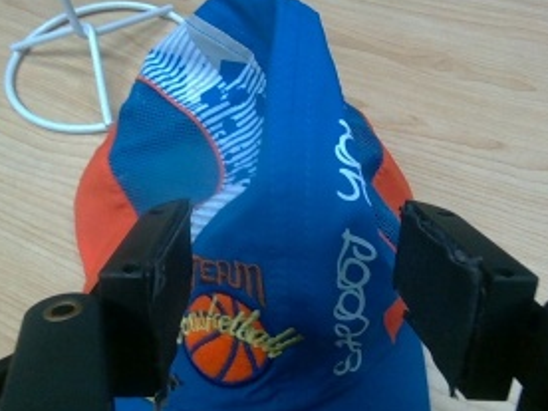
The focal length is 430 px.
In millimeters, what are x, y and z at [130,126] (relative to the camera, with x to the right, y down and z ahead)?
(-72, -39, 212)

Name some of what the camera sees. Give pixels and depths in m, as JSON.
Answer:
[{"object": "blue cap", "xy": [278, 235], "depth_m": 0.129}]

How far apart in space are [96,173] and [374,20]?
9.34 inches

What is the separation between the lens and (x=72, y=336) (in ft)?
0.19

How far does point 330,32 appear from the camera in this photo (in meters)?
0.32

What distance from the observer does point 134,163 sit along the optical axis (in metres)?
0.21

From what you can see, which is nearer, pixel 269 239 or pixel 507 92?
pixel 269 239

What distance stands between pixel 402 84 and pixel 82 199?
0.698ft

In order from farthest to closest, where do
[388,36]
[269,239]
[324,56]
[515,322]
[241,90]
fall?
[388,36], [241,90], [324,56], [269,239], [515,322]

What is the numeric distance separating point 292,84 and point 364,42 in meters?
0.20

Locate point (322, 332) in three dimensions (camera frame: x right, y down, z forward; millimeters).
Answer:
(15, 41, 138)

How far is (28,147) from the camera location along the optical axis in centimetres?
26.1

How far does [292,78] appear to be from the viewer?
14.6cm

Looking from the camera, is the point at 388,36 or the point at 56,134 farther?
the point at 388,36

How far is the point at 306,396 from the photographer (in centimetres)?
14.4

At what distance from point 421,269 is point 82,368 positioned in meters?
0.07

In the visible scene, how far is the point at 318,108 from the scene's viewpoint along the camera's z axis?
139 mm

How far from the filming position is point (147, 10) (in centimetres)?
32.3
